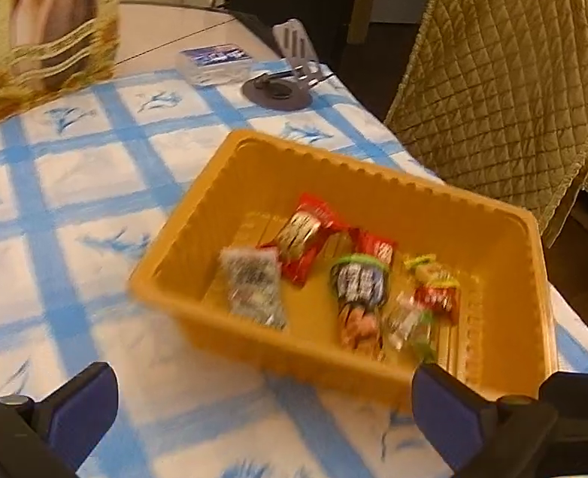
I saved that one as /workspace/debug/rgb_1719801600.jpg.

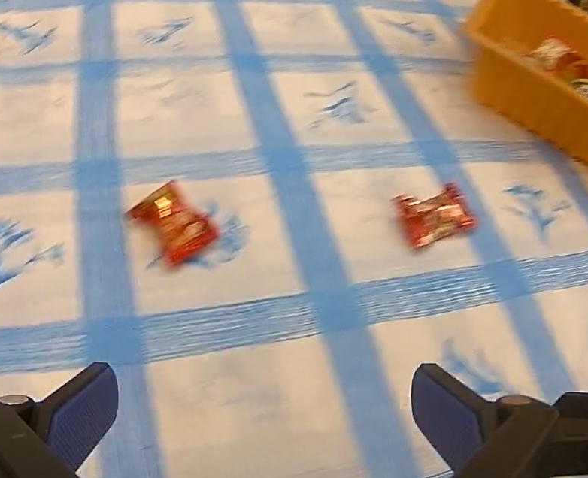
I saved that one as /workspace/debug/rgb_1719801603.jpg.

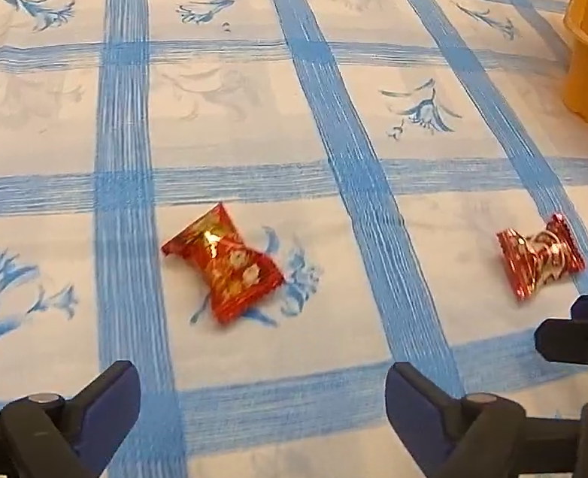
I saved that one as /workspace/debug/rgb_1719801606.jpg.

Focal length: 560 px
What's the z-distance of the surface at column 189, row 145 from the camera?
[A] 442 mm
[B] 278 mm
B
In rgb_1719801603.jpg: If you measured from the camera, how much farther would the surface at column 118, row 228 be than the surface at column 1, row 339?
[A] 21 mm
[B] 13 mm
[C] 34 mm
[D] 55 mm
D
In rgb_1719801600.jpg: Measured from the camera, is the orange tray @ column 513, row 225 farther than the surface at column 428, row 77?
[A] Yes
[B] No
B
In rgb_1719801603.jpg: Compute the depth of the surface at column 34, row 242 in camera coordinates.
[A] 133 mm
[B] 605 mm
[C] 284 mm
C
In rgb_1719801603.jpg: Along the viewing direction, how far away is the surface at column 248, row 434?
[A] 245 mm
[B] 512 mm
A
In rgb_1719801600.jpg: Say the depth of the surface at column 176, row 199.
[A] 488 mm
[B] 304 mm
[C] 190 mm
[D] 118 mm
A
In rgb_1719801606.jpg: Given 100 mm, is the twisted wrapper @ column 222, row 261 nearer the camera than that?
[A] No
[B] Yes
A
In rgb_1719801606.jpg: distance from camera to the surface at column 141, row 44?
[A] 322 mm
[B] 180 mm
A
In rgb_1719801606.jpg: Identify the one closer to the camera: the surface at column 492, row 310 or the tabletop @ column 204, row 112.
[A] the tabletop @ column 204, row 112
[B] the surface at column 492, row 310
B
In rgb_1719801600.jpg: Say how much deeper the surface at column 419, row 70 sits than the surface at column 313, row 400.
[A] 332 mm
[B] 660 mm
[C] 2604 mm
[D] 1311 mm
B
